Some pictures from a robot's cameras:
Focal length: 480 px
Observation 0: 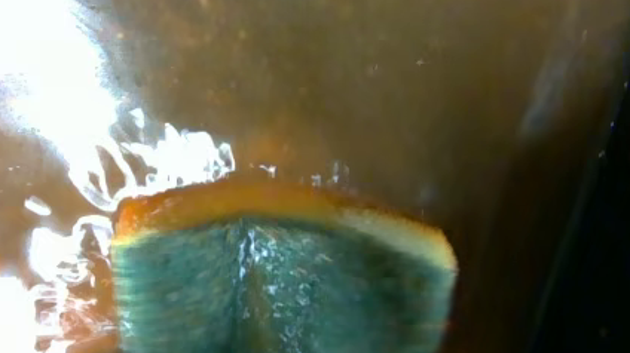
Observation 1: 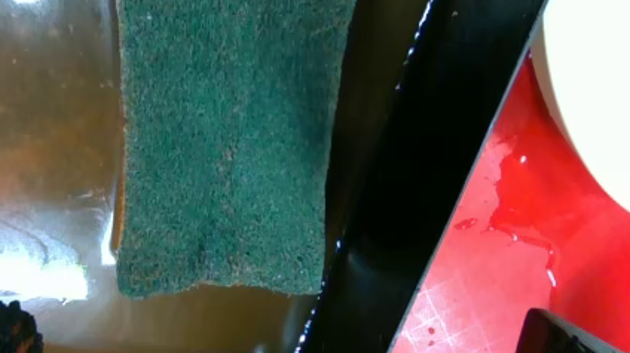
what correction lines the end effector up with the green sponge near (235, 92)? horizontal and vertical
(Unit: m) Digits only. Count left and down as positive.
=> +0.011, -0.032
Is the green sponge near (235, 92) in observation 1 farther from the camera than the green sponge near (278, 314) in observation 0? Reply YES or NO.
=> YES
